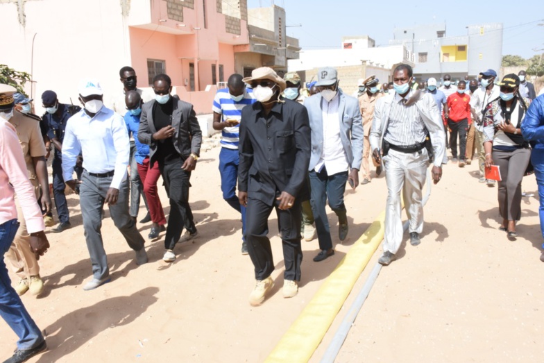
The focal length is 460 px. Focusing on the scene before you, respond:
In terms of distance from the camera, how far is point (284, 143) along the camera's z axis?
13.3ft

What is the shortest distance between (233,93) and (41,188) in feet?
7.93

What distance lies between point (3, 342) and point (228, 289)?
2026 millimetres

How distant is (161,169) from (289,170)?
2.10m

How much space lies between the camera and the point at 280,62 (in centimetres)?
3259

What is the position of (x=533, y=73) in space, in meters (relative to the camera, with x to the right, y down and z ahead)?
(30.10, -12.44, 52.91)

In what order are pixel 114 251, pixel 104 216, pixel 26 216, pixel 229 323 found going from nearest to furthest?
pixel 26 216, pixel 229 323, pixel 114 251, pixel 104 216

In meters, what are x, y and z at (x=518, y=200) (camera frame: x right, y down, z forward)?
(3.01, 0.24, 5.62)

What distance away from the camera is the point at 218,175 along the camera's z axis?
10.2m

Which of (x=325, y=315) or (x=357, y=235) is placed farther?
(x=357, y=235)

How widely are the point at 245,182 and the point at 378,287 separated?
1617mm

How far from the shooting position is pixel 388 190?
5.12 m

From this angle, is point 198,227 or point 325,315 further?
point 198,227

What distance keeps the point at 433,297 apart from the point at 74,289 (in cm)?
364

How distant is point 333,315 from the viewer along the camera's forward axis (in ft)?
12.5

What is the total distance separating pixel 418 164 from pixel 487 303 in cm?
168

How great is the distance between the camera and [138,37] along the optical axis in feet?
64.1

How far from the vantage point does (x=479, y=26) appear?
6191cm

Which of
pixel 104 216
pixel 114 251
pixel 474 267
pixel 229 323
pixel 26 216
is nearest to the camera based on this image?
pixel 26 216

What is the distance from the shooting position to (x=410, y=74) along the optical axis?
4.83 metres

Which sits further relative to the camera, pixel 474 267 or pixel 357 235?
pixel 357 235

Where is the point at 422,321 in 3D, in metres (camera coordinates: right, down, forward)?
(1.22, 1.14, 3.75)

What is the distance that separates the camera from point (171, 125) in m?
5.50
